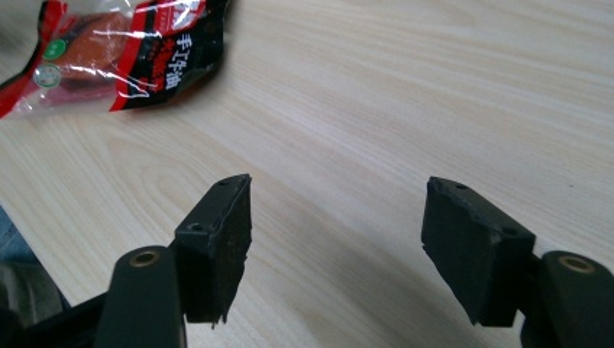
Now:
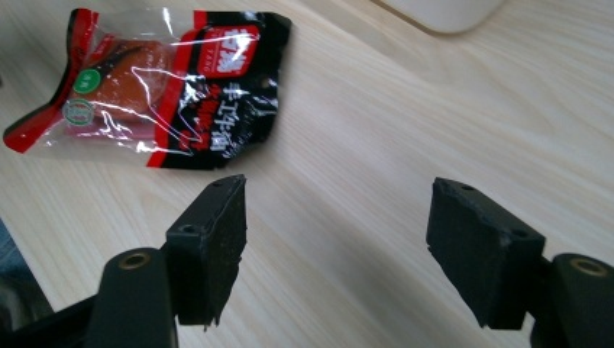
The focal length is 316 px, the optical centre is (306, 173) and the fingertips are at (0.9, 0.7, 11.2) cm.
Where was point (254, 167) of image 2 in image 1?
[205, 99]
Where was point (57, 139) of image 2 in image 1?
[30, 104]
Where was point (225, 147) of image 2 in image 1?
[177, 83]
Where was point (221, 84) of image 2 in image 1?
[174, 38]
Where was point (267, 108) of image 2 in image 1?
[214, 48]
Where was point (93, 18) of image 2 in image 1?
[63, 7]
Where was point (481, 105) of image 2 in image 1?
[407, 13]
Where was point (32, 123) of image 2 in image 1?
[7, 93]
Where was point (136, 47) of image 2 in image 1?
[97, 18]
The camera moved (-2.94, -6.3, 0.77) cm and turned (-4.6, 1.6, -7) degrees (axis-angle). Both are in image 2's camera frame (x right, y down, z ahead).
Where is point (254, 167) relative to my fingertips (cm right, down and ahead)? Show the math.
Same point in image 1: (205, 99)
Lens distortion: small
Without the rotation = (205, 99) rotated by (4.6, -1.6, 7) degrees = (204, 58)
Shift in y = 58 − 167 = -109 px
Pixels from centre = 58 − 173 = -115 px
Depth = (focal length × move down − pixels from centre × move ahead) / shift = (316 × (-6.3) − (-115) × 0.77) / (-109) = (-1990.8 − (-88.55)) / (-109) = -1902.25 / (-109) = 17.5 cm
Right of the camera = (x − centre x) × depth / focal length = (254 − 306) × 17.5 / 316 = -2.9 cm
Down from the camera = (y − centre y) × depth / focal length = (167 − 173) × 17.5 / 316 = -0.3 cm
Offset = (right, down, depth) − fingertips = (-2.9, -0.3, 17.5) − (0.9, 0.7, 11.2) = (-3.8, -1.0, 6.3) cm
Is that point where the fingertips would close? no
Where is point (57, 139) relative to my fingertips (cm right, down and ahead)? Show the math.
Same point in image 1: (30, 104)
Lens distortion: small
Without the rotation = (30, 104) rotated by (4.6, -1.6, 7) degrees = (19, 39)
Shift in y = 39 − 139 = -100 px
Pixels from centre = 39 − 173 = -134 px
Depth = (focal length × move down − pixels from centre × move ahead) / shift = (316 × (-6.3) − (-134) × 0.77) / (-100) = (-1990.8 − (-103.18)) / (-100) = -1887.62 / (-100) = 18.9 cm
Right of the camera ≈ -15.1 cm
Down from the camera ≈ -2.0 cm
Offset = (right, down, depth) − fingertips = (-15.1, -2.0, 18.9) − (0.9, 0.7, 11.2) = (-16.0, -2.7, 7.7) cm
Is that point where the fingertips would close? no
